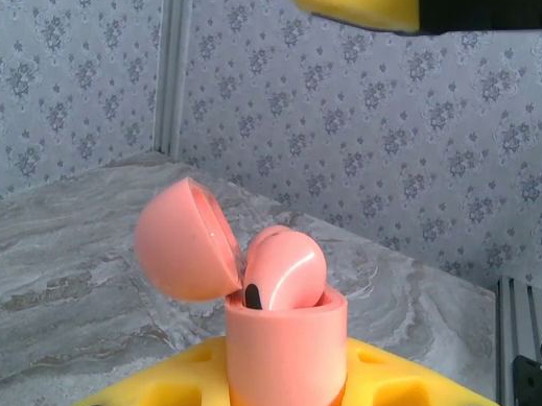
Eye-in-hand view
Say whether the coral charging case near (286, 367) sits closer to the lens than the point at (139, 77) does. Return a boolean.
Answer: true
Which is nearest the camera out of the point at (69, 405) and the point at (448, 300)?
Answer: the point at (69, 405)
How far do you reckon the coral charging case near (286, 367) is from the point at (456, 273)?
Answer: 0.75 meters
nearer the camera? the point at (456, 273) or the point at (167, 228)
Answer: the point at (167, 228)
